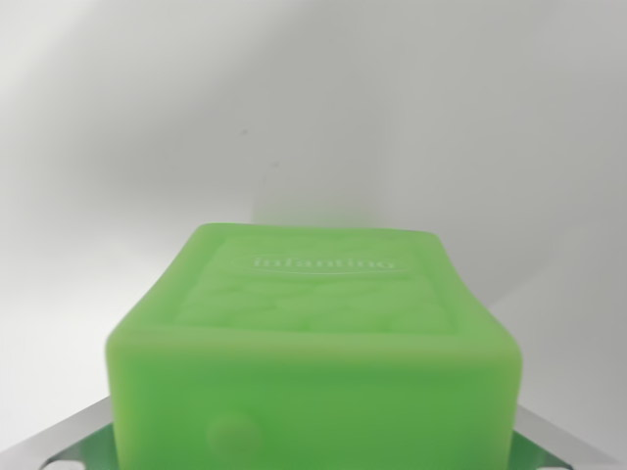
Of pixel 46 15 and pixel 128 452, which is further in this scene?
pixel 46 15

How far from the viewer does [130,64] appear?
0.115m

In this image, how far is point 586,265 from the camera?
0.129 meters

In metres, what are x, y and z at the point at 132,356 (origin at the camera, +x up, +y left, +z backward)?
(-0.016, 0.025, -0.065)

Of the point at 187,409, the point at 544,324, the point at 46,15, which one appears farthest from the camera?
the point at 544,324

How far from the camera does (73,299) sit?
0.439 feet

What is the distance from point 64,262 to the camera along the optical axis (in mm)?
131

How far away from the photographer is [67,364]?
140 millimetres

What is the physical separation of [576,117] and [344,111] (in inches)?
2.15

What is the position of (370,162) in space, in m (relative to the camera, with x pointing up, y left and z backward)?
(0.018, -0.012, -0.122)

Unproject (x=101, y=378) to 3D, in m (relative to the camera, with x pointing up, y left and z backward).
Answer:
(-0.040, 0.062, -0.141)

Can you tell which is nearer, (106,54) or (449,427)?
(449,427)

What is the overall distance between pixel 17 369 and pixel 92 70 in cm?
8.7

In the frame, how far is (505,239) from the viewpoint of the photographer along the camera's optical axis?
12.7cm

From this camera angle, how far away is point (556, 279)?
0.130 m

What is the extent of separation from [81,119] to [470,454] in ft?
0.359

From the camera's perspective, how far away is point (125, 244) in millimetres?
129

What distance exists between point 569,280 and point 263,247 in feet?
0.273

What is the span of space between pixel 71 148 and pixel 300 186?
2.22 inches

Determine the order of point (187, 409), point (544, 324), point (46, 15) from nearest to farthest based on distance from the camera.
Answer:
point (187, 409)
point (46, 15)
point (544, 324)

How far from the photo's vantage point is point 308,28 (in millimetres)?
112

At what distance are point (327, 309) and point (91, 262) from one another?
0.271 ft

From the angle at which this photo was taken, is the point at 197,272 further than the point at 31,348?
No
